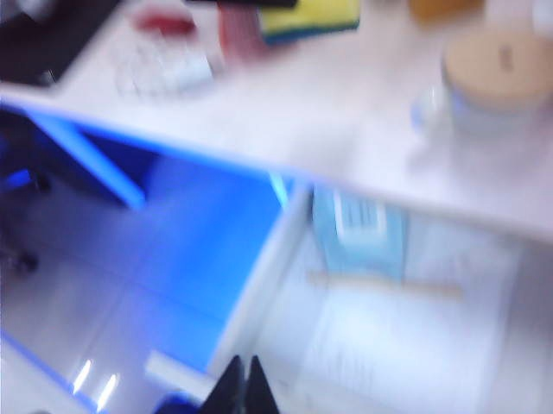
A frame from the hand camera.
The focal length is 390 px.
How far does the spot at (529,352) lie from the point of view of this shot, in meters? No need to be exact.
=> Approximately 0.44 meters
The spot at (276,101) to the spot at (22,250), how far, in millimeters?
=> Approximately 1293 millimeters
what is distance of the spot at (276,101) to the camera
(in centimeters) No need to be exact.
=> Approximately 49 centimeters
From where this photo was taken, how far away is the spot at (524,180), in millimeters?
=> Approximately 369 millimeters
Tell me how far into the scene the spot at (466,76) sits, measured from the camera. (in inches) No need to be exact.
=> Approximately 13 inches
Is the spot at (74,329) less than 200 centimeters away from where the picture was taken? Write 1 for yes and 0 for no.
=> 1
